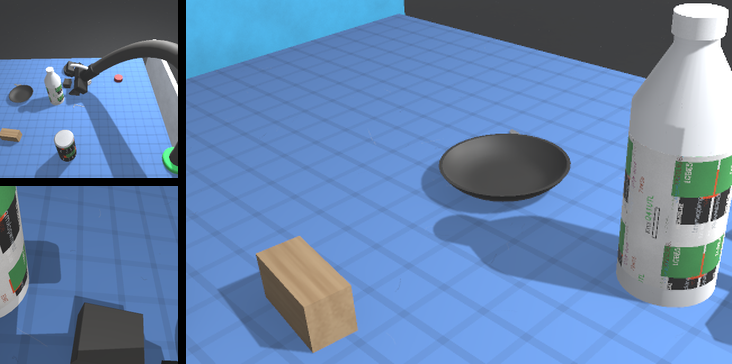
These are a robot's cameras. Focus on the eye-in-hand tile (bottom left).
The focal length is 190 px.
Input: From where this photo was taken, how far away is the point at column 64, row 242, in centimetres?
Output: 18.2 centimetres
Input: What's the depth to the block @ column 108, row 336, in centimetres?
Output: 11.6 centimetres
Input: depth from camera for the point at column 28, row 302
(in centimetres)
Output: 14.5 centimetres
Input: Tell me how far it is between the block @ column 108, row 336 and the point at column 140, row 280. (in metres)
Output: 0.080 metres
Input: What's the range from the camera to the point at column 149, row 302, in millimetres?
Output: 168 millimetres
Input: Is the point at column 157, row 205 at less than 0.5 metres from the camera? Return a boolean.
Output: True
